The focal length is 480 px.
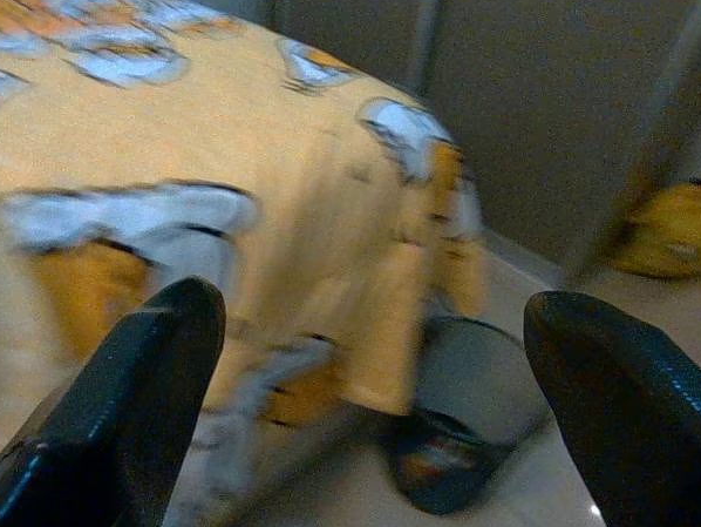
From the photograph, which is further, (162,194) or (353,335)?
(353,335)

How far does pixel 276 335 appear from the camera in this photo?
0.48 meters

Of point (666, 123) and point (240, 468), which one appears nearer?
point (240, 468)

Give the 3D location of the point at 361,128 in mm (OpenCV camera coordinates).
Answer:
(12, -148, 527)

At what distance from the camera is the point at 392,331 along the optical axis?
626 mm

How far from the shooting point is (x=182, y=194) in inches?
15.33

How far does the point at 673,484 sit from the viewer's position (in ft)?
0.21

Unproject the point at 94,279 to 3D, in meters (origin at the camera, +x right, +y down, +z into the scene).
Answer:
(-0.181, 0.012, 0.335)

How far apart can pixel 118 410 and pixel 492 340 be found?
0.84 metres

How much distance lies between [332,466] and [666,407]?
882 mm

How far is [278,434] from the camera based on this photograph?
0.57m

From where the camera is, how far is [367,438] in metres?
0.92

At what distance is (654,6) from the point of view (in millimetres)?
925

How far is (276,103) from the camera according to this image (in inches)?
19.74

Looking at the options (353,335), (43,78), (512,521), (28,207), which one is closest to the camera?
(28,207)

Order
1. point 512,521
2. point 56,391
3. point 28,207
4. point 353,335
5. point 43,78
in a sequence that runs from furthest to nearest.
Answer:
point 512,521, point 353,335, point 43,78, point 28,207, point 56,391

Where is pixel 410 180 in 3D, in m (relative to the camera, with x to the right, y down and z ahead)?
(0.070, -0.098, 0.567)

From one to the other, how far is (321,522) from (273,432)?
335 mm

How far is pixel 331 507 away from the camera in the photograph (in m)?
0.82

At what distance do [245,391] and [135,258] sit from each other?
17.2 centimetres

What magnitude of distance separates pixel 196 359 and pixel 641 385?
71 millimetres

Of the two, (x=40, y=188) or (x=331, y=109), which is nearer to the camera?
(x=40, y=188)

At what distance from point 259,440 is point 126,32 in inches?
21.04
